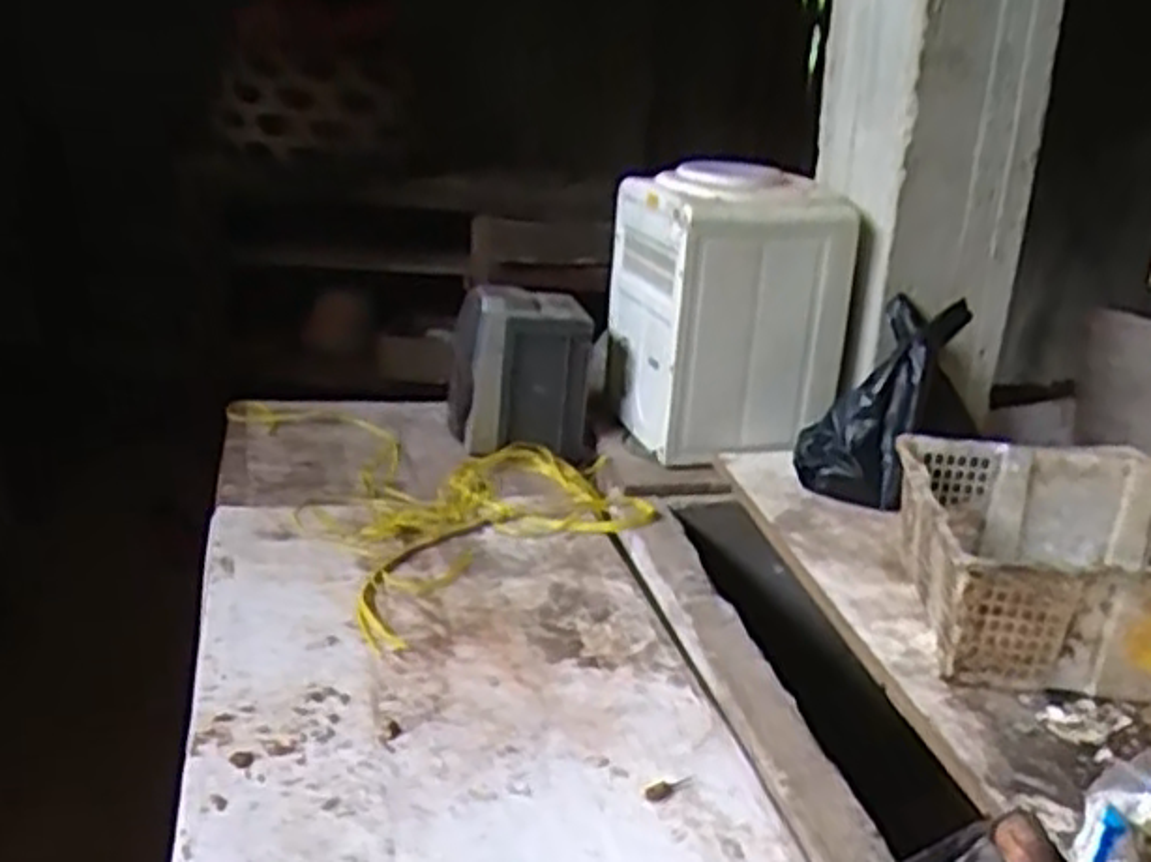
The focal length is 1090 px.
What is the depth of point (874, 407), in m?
1.558
